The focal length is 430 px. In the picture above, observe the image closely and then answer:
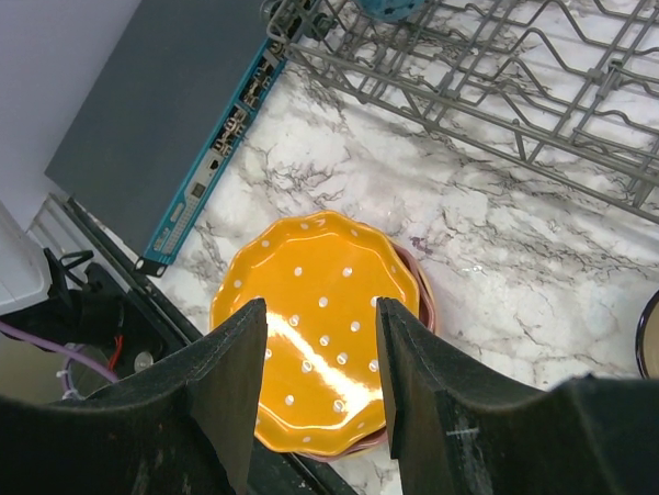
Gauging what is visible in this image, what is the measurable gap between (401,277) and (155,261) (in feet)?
1.058

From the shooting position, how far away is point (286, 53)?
0.518 metres

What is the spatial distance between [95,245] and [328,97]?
1.293ft

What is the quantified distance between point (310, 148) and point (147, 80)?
0.907ft

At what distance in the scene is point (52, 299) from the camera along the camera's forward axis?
444 mm

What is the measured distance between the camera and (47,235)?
68.1 cm

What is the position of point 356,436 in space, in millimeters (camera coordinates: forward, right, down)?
(311, 20, 138)

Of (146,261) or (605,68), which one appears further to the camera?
(146,261)

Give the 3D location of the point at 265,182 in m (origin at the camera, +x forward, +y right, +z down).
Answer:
(0.497, -0.073, -0.074)

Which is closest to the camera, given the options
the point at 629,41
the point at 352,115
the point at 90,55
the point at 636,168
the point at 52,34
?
the point at 636,168

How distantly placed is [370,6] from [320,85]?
124mm

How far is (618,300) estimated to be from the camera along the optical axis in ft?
1.009

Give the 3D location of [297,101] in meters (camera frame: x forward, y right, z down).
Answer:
(0.507, -0.037, -0.171)

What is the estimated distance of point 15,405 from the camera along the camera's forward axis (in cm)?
4.1

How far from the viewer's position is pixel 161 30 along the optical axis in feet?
1.980

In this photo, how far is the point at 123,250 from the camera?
58.7 centimetres

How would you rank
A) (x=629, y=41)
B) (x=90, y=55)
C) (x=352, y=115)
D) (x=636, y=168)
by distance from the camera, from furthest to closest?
(x=90, y=55), (x=352, y=115), (x=629, y=41), (x=636, y=168)

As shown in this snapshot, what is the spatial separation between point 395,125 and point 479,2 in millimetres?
148

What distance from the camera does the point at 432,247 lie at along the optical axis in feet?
1.262

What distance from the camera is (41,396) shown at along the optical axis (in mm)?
582

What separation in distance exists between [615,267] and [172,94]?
522 mm

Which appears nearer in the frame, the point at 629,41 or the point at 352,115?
the point at 629,41

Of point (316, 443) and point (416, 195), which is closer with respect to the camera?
point (316, 443)
